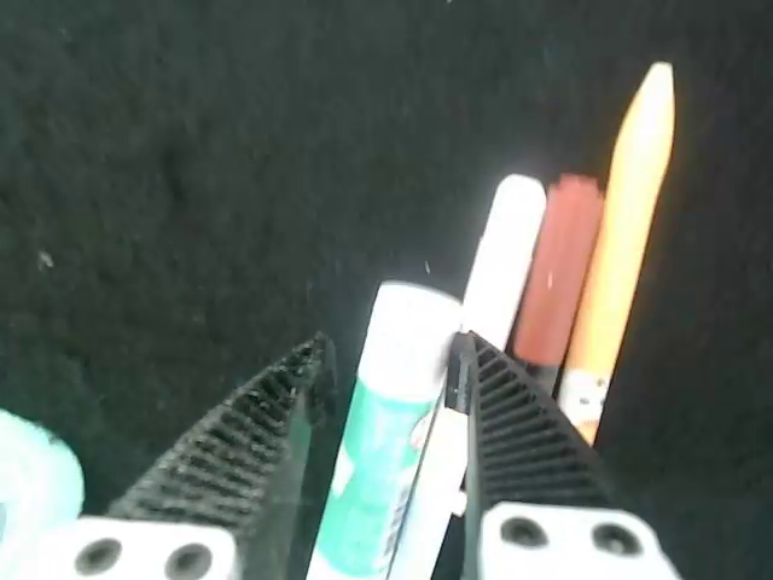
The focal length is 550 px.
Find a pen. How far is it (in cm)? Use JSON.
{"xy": [503, 260], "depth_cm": 12.8}
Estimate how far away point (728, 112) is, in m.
0.124
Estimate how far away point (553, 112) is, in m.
0.124
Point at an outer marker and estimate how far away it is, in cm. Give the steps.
Pixel: (628, 206)
Edges: (594, 244), (643, 257)
Apparent size = sqrt((643 - 594)^2 + (257 - 244)^2) = 51 px
Physical size ≈ 1.2 cm
Depth = focal length * physical size / apparent size = 550 * 1.2 / 51 = 12.9 cm
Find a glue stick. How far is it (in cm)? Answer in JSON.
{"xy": [381, 458], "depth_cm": 12.6}
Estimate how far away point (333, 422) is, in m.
0.144
